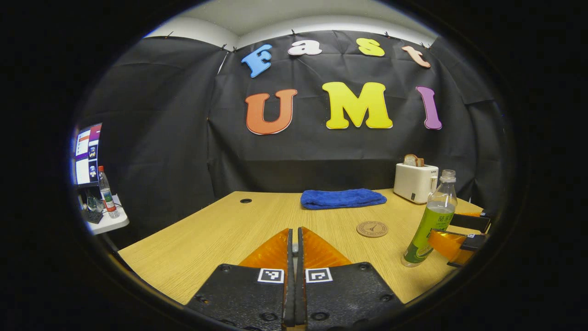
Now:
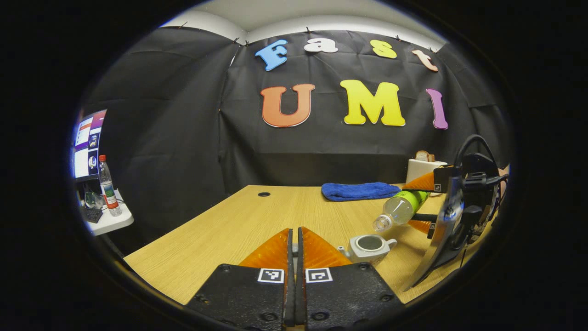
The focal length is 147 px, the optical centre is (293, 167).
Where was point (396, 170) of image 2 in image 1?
[383, 175]
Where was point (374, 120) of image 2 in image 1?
[358, 123]
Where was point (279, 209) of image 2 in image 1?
[254, 216]
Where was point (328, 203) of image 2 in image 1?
[303, 212]
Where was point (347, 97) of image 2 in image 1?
[329, 100]
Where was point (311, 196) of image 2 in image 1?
[290, 203]
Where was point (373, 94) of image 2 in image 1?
[357, 95]
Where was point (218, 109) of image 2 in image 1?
[206, 118]
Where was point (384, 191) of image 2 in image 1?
[365, 199]
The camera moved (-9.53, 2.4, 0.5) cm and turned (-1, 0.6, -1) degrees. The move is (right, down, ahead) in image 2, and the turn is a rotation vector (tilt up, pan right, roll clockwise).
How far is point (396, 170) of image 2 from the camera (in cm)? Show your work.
Same point in image 1: (383, 175)
Lens distortion: too large to triangulate
Depth by eye ~ 61.7 cm
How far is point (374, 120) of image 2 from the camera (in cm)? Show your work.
Same point in image 1: (358, 123)
Lens distortion: too large to triangulate
Depth by eye ~ 61.4 cm
